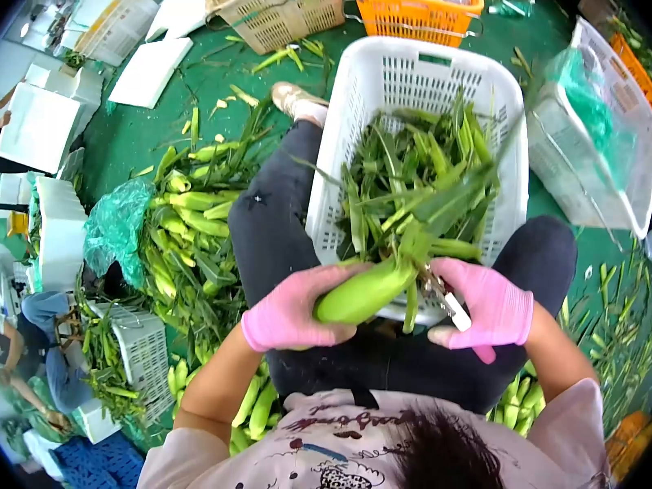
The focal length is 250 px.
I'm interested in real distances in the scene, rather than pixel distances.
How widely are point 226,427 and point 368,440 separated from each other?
254mm

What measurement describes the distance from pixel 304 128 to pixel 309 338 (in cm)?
53.6

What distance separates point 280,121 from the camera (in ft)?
2.614

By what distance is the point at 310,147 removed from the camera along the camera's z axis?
54.5cm

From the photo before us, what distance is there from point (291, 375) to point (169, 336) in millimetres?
853

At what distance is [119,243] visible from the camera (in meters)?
0.795

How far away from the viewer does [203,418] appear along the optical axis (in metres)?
0.279

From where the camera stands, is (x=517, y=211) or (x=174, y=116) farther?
(x=174, y=116)

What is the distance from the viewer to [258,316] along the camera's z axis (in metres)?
0.268

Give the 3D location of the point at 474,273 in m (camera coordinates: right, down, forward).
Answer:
(0.159, 0.031, 0.234)

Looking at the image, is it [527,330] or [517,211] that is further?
[517,211]

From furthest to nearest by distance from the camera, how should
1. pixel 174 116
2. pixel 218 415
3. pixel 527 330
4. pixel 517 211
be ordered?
pixel 174 116 → pixel 517 211 → pixel 218 415 → pixel 527 330

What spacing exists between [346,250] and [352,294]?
35.5 centimetres

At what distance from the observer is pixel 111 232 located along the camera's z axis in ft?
2.489

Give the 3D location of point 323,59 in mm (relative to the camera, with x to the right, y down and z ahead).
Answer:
(-6, -671, 728)

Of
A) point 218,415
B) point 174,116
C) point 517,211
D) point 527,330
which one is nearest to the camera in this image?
point 527,330

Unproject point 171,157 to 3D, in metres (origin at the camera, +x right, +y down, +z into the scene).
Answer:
(-0.624, -0.349, 0.827)

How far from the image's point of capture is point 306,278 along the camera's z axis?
0.906 feet

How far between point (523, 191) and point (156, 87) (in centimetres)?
156.2

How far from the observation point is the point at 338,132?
475mm

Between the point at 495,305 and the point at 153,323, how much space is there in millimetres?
1146

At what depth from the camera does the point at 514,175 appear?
0.392 meters

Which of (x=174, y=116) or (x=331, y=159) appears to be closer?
(x=331, y=159)
